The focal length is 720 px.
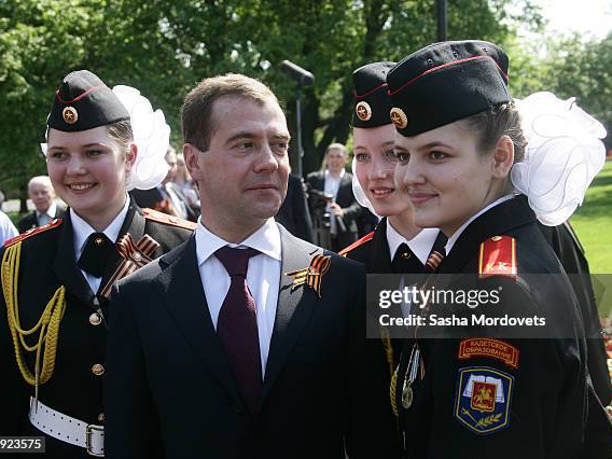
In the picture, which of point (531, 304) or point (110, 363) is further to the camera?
point (110, 363)

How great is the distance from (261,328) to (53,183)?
44.0 inches

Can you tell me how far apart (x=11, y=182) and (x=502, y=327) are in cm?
4098

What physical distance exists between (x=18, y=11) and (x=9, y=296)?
1853 cm

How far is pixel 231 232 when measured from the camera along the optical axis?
7.64ft

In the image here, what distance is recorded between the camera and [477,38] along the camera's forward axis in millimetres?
18884

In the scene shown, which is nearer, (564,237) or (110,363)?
(110,363)

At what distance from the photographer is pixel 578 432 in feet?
5.83

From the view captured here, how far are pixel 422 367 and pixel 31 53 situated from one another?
18.8m

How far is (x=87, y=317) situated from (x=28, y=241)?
1.47ft

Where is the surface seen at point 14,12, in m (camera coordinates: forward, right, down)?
(19.15, -7.71, -5.75)

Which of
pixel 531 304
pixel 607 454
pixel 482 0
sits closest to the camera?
pixel 531 304

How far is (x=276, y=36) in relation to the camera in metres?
18.4

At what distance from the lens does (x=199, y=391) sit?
2.11 m

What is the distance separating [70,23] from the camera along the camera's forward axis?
1923cm

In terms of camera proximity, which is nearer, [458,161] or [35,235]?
[458,161]

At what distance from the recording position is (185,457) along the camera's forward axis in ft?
6.88

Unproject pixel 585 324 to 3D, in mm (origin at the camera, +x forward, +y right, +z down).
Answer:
(2666, 1031, 352)

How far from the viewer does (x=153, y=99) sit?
17.7 meters

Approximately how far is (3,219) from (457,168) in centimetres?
332

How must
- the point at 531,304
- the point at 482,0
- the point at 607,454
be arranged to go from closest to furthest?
1. the point at 531,304
2. the point at 607,454
3. the point at 482,0

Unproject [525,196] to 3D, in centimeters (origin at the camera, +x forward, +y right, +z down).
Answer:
(197, 60, -9)

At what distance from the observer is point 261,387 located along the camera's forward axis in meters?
2.13
